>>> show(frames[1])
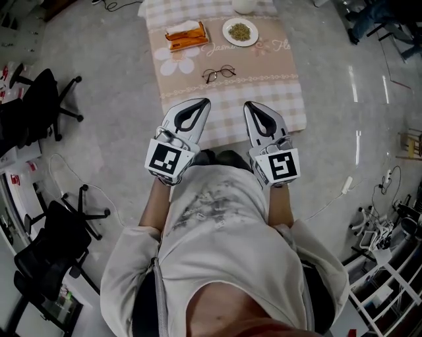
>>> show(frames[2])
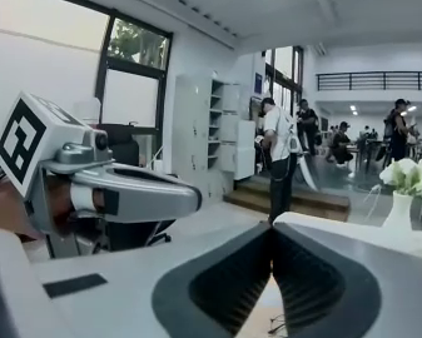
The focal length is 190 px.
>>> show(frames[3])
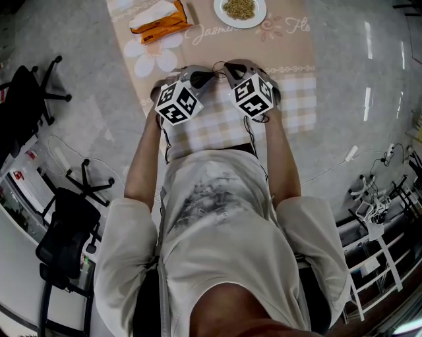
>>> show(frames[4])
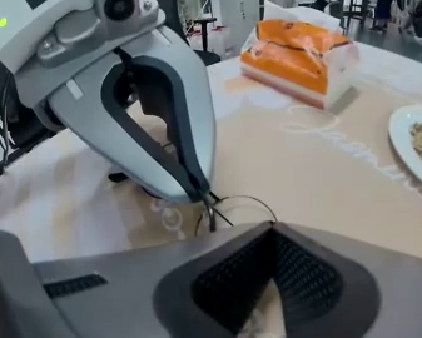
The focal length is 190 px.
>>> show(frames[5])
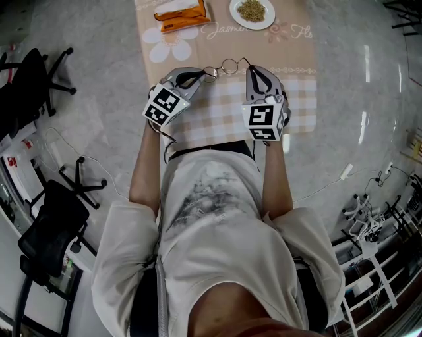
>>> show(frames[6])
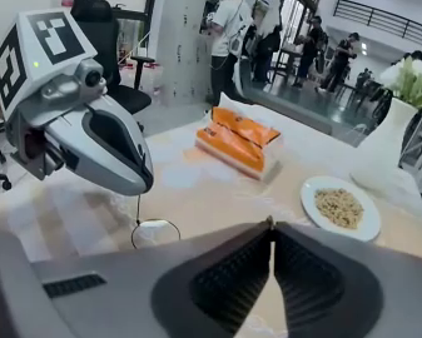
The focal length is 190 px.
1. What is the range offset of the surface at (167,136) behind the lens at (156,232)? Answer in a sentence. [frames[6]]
Measured from the camera, the surface at (167,136) sits behind the lens at (156,232) by 0.17 metres.
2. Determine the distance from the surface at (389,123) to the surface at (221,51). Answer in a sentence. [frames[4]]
The estimated distance from the surface at (221,51) to the surface at (389,123) is 2.33 metres.
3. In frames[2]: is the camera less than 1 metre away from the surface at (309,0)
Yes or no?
No.
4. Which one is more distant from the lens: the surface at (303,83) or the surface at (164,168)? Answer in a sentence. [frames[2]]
Comparing how far the surface at (303,83) and the surface at (164,168) are from the camera, the farther is the surface at (303,83).
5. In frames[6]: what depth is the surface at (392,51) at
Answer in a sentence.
Looking through the camera, the surface at (392,51) is about 2.48 metres away.
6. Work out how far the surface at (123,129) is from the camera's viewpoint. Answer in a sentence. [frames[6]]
Measured from the camera, the surface at (123,129) is 0.18 metres away.
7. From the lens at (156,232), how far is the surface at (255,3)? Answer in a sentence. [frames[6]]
The estimated distance from the surface at (255,3) to the lens at (156,232) is 3.60 metres.
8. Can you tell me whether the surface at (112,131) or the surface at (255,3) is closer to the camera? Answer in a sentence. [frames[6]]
Of the two, the surface at (112,131) and the surface at (255,3), the one nearest the camera is the surface at (112,131).
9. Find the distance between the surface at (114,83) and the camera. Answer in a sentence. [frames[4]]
The distance between the lens and the surface at (114,83) is 0.11 metres.
